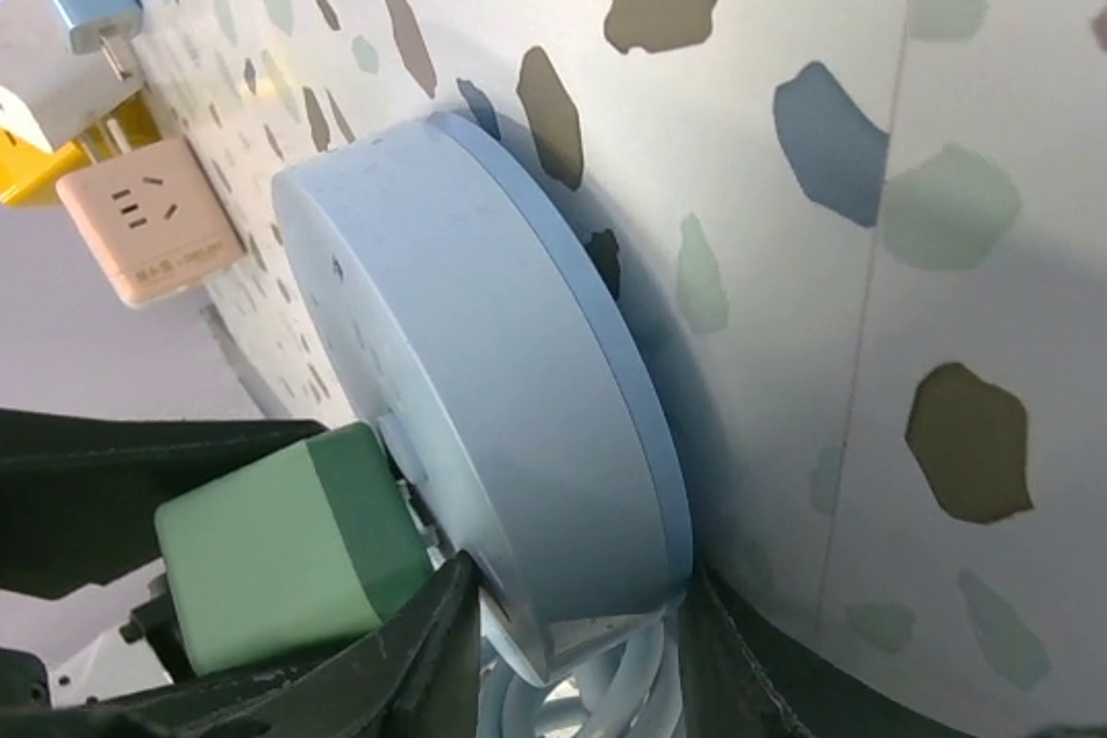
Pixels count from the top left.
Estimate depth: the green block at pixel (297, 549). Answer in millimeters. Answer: 149 millimetres
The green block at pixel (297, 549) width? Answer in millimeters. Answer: 45 millimetres
